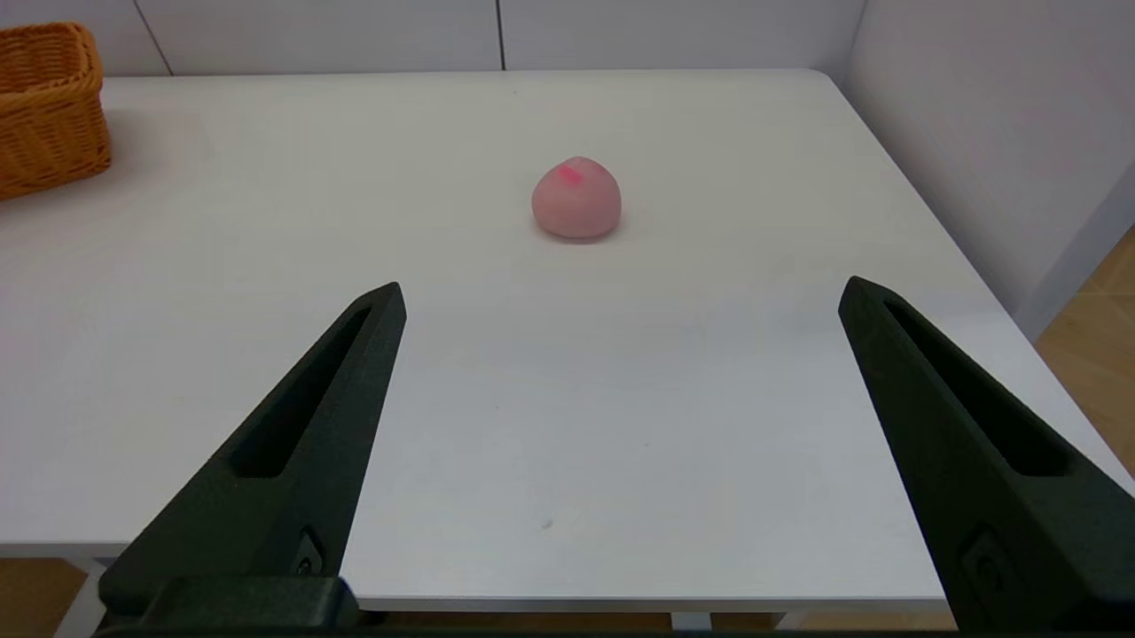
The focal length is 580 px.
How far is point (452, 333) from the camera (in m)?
0.360
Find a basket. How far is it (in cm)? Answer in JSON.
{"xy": [49, 107], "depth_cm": 46.3}
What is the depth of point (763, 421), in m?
0.306
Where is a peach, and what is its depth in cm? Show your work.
Location: (575, 198)
Endpoints: (531, 199), (622, 199)
Apparent span = 622 - 531 = 91 px
Actual span ~ 6.5 cm
Distance = focal length * actual span / apparent span = 580 * 6.5 / 91 = 41.4 cm
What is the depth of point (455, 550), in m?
0.261
